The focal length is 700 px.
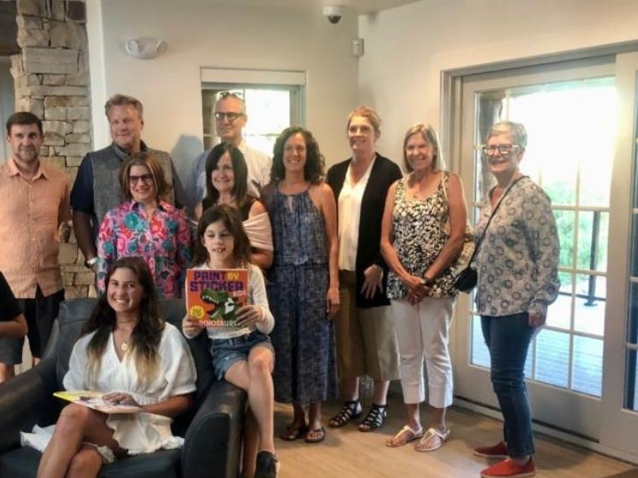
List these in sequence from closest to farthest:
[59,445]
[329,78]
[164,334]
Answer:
1. [59,445]
2. [164,334]
3. [329,78]

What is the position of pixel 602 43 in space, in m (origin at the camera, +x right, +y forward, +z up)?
(1.25, 3.25, 0.87)

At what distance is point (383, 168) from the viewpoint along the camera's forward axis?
11.7ft

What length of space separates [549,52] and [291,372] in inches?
77.3

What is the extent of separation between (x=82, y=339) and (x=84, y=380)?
152 mm

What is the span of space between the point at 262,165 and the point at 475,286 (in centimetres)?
120

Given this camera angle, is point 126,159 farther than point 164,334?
Yes

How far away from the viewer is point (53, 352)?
2.70m

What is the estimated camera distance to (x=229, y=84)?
13.3 ft

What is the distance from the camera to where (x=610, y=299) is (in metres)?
3.39

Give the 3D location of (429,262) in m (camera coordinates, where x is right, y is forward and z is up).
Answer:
(0.51, 3.32, -0.11)

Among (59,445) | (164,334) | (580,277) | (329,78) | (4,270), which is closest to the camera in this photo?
(59,445)

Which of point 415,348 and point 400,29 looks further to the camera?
point 400,29

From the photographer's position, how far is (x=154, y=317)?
99.2 inches

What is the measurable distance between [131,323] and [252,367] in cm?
48

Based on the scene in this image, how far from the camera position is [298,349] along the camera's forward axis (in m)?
3.43

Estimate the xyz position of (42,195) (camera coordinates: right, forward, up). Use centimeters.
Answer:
(-127, 311, 20)

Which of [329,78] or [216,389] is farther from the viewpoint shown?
[329,78]

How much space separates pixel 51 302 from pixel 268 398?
1.22 metres

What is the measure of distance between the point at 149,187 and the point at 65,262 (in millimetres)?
1101

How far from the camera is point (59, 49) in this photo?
3627mm

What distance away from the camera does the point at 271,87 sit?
13.9 ft

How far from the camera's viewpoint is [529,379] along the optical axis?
386 cm
